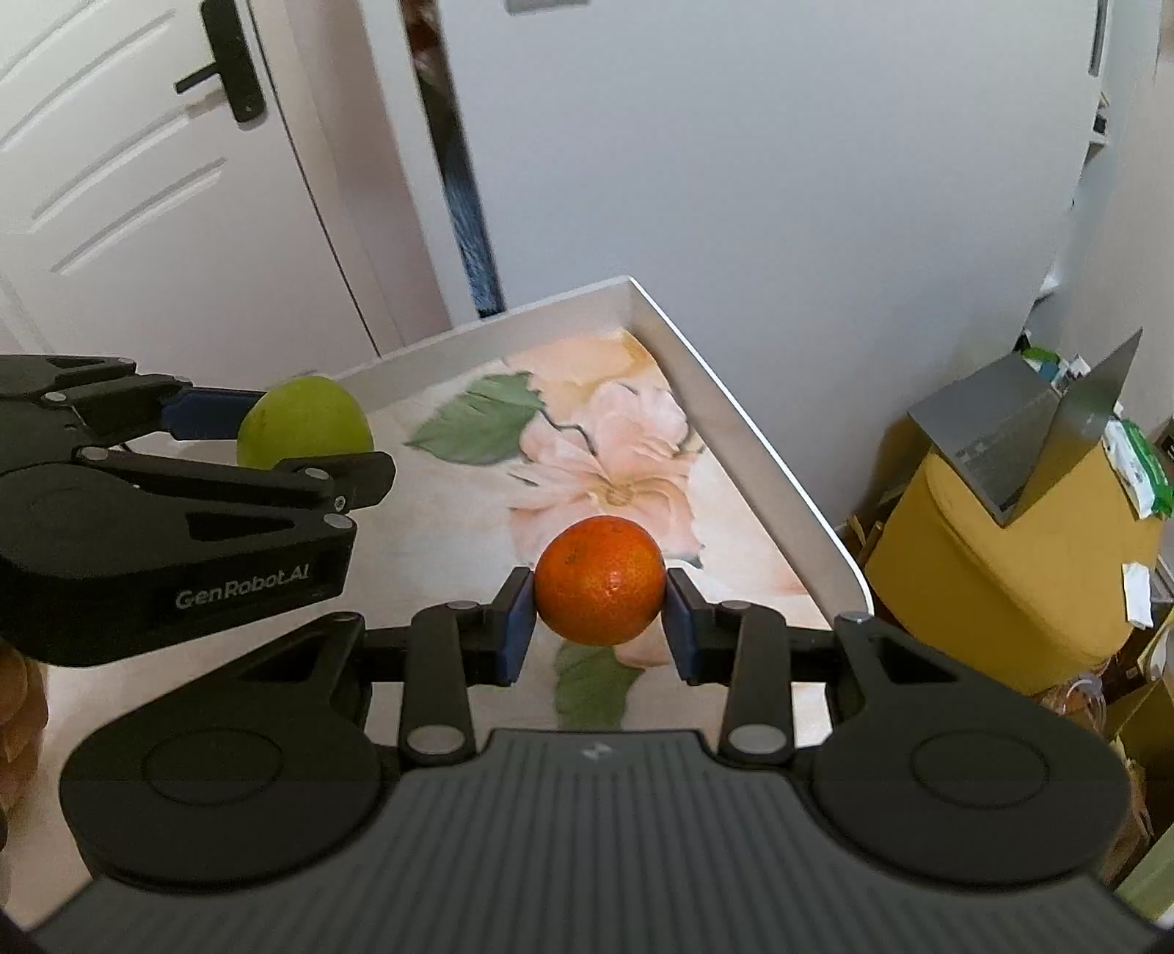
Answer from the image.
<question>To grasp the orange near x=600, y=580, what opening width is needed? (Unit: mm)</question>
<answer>Approx. 32 mm</answer>
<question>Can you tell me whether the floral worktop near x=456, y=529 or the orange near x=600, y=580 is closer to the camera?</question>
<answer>The orange</answer>
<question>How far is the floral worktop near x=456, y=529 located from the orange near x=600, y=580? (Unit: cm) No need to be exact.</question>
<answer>Approx. 12 cm</answer>
